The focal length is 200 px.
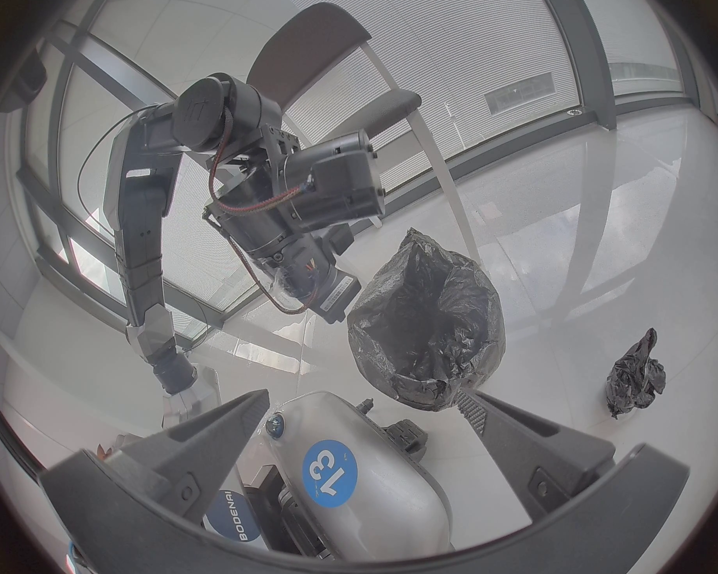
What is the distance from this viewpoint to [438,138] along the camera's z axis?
66.3cm

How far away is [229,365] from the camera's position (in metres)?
1.16

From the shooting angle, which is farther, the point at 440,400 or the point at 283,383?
the point at 283,383

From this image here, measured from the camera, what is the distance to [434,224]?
710 millimetres

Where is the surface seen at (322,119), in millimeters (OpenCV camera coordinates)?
(-124, -565, 561)

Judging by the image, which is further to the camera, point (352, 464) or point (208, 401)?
point (208, 401)

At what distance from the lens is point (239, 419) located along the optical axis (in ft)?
0.20

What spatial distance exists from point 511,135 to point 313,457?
1.15 m

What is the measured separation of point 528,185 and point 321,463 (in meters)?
0.91

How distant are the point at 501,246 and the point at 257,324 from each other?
50.86 inches

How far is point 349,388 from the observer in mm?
568

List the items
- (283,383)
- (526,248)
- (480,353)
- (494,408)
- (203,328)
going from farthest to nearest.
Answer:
1. (203,328)
2. (283,383)
3. (526,248)
4. (480,353)
5. (494,408)

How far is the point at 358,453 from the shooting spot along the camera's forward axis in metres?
0.21

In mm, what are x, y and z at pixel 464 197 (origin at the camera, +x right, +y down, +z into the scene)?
(398, -343, 679)

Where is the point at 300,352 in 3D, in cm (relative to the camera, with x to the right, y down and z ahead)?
(-24.6, 27.1, 80.1)

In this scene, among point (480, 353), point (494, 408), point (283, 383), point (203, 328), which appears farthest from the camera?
point (203, 328)

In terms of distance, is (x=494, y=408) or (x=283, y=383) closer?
(x=494, y=408)

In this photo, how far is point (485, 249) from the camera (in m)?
0.52

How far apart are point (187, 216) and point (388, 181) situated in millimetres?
1068

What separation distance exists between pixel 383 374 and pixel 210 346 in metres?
2.07

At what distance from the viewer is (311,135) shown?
0.60 meters

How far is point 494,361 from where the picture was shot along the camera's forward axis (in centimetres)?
19.4

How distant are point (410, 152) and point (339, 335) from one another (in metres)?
0.60
